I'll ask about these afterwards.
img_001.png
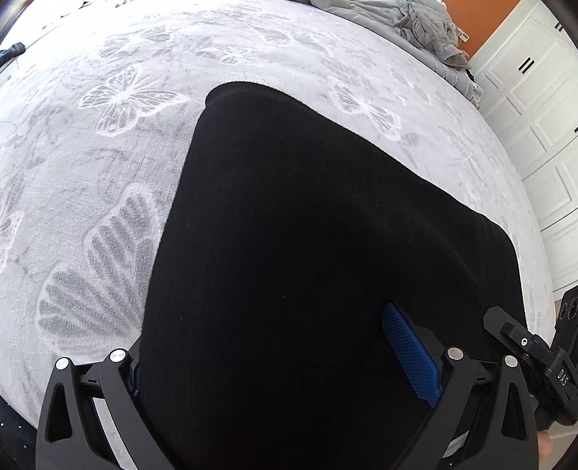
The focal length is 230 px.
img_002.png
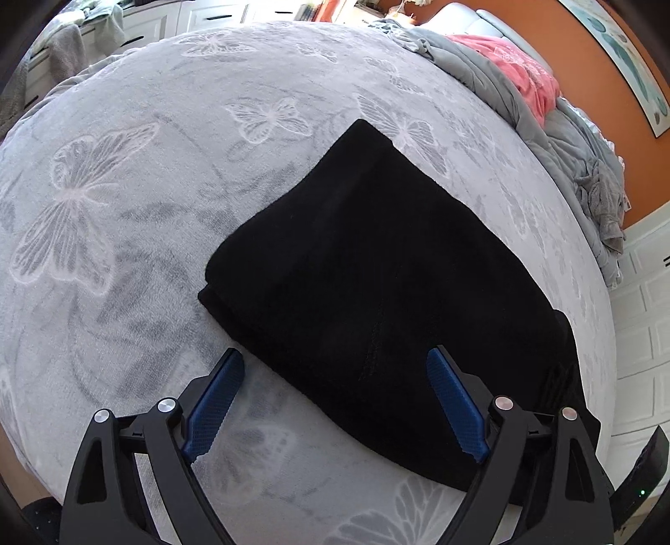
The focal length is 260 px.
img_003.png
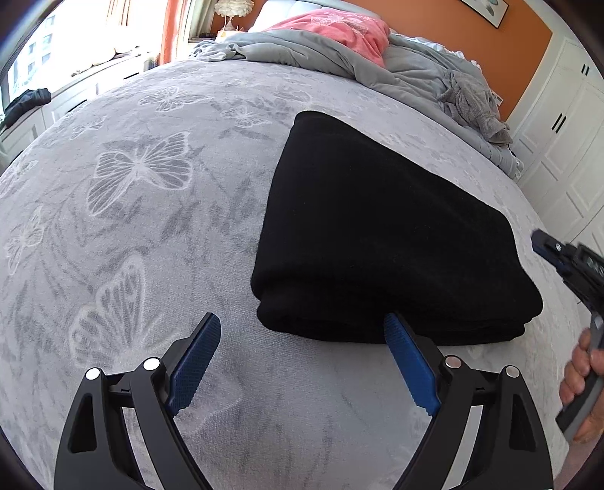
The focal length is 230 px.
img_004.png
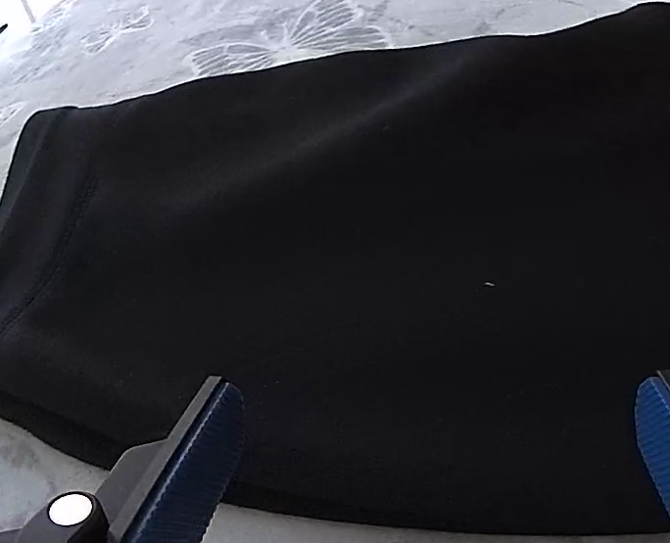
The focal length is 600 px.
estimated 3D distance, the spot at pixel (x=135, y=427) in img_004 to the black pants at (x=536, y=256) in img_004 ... 139 millimeters.
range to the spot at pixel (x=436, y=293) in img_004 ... 191 millimeters.
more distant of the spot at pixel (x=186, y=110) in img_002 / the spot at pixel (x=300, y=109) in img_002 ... The spot at pixel (x=300, y=109) in img_002.
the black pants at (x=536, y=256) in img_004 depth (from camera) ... 192 millimeters.
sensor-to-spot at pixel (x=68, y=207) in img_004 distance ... 252 millimeters.
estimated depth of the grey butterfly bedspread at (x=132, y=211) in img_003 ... 150 millimeters.
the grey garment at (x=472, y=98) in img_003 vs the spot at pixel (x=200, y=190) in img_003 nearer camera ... The spot at pixel (x=200, y=190) in img_003.
